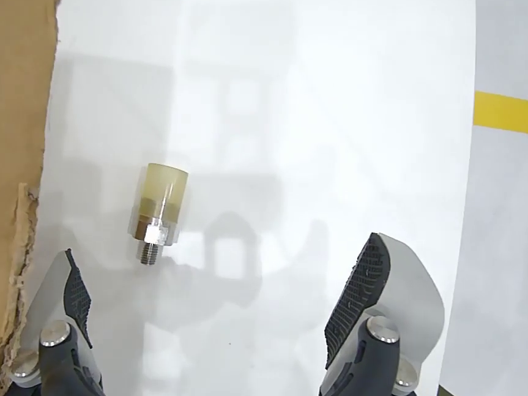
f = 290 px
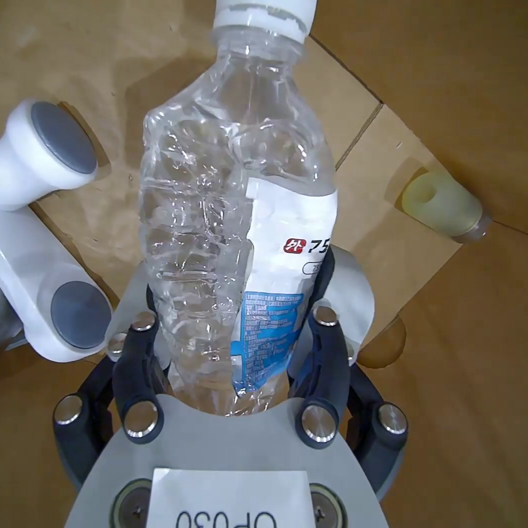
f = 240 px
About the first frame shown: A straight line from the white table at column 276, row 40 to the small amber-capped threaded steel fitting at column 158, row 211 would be 5.3 in long.
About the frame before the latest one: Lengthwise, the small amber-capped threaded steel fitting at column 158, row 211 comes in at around 2.4 in.
